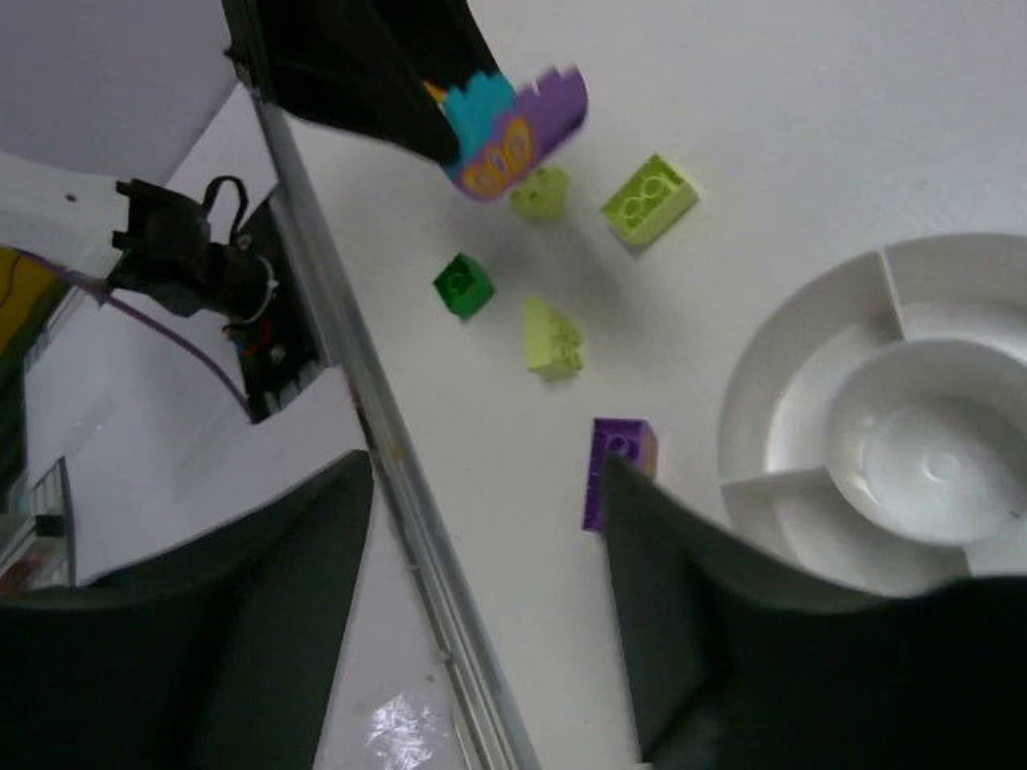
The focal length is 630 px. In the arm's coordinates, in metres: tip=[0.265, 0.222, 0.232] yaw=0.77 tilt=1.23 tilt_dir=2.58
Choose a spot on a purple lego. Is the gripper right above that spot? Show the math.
Purple lego: at (548, 113)
Spot straight below the gripper: (736, 522)
Error right in the image ≈ -0.013 m
Error up in the image ≈ 0.141 m
Image right, in the arm's axes = (cos(yaw), sin(yaw)) = (cos(0.77), sin(0.77)) = (0.718, 0.696)
Image up, in the arm's axes = (-sin(yaw), cos(yaw)) = (-0.696, 0.718)
Move = error right × image right + error up × image up = -0.013 × (0.718, 0.696) + 0.141 × (-0.696, 0.718) = (-0.107, 0.092) m
Target = tip + move = (0.265, 0.222) + (-0.107, 0.092) = (0.158, 0.314) m
Length of the move = √((-0.107)² + 0.092²) = 0.141 m
Lined up (within 0.02 m)? 0.141 ≥ 0.02, so no
